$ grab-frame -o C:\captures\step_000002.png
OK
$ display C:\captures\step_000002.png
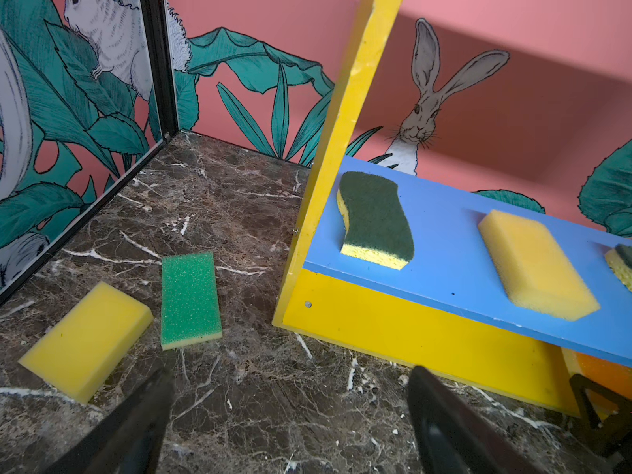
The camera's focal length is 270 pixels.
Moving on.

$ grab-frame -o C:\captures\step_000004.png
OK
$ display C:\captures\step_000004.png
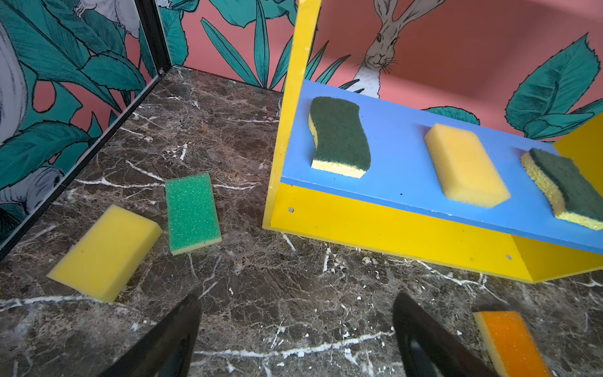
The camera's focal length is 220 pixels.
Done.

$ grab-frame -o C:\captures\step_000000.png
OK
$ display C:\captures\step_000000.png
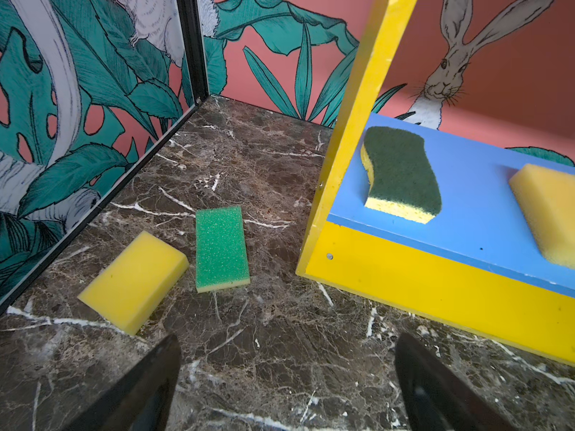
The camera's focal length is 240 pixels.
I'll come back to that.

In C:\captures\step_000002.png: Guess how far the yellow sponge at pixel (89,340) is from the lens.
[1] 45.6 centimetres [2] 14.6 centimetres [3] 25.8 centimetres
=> 3
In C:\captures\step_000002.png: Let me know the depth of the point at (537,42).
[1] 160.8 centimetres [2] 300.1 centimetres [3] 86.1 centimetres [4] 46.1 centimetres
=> 4
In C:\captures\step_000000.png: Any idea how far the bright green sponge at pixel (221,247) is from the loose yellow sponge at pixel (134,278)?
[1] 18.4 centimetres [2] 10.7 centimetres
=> 2
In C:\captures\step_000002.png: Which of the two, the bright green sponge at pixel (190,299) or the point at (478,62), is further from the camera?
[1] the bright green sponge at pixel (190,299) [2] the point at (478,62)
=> 2
